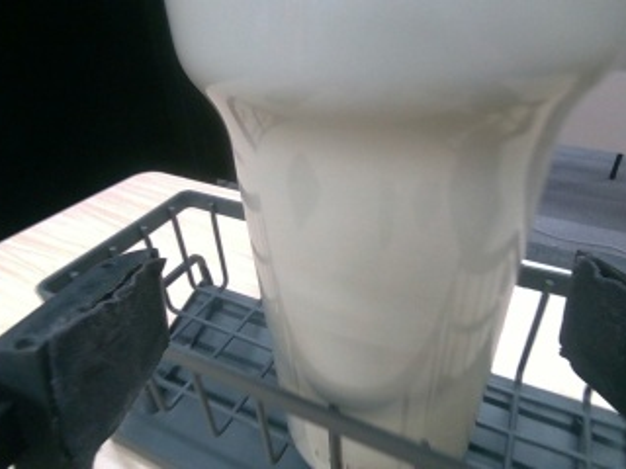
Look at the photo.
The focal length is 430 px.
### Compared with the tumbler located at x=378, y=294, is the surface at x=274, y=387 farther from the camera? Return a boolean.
true

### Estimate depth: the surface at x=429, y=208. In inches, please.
3.8 inches

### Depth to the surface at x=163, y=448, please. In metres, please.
0.207 metres

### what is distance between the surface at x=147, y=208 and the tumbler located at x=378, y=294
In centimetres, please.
37.5 centimetres

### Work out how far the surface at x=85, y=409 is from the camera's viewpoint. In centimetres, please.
6.6 centimetres

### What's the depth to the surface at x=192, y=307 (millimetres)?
257 millimetres

